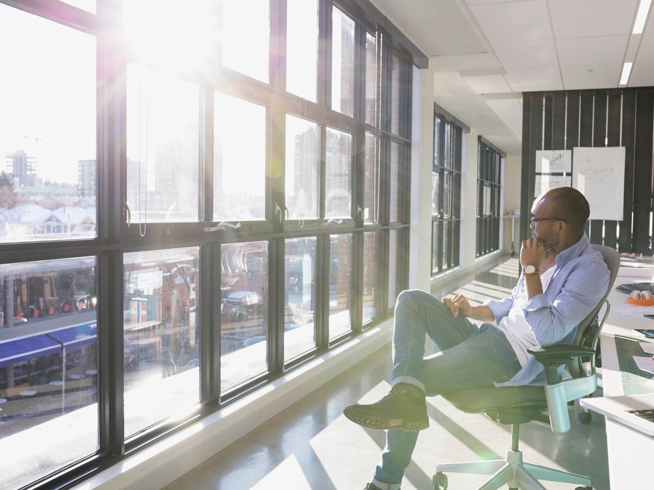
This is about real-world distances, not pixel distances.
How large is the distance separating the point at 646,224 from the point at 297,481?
658 cm

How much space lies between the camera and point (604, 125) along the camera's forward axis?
7.47 metres

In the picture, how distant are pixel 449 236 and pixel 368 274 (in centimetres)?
591

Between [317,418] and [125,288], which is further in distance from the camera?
[317,418]

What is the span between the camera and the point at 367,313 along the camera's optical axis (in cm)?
537

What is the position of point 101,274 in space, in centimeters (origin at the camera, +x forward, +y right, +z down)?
(222, -88, 12)

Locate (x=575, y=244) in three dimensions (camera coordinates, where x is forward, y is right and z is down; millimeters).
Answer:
(2268, 988, -1)

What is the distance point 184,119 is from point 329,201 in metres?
1.84

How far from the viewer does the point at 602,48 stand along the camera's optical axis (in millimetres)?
5652

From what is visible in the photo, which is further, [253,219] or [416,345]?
[253,219]

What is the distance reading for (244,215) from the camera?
3.27 meters

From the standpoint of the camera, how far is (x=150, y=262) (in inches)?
101

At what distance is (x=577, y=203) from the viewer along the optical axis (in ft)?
7.41

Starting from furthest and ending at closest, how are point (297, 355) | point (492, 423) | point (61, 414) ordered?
point (297, 355), point (492, 423), point (61, 414)

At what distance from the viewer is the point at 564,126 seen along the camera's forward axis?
302 inches

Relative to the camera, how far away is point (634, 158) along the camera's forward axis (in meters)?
7.35

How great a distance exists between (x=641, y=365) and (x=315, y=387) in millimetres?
2355

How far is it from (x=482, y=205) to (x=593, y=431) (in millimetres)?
10590

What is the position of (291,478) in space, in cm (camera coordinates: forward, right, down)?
(259, -16, 106)

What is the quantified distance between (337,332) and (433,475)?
215 centimetres

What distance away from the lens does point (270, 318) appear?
3.54 m

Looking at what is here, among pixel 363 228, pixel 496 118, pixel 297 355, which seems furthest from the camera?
pixel 496 118

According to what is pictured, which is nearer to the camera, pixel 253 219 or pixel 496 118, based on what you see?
pixel 253 219
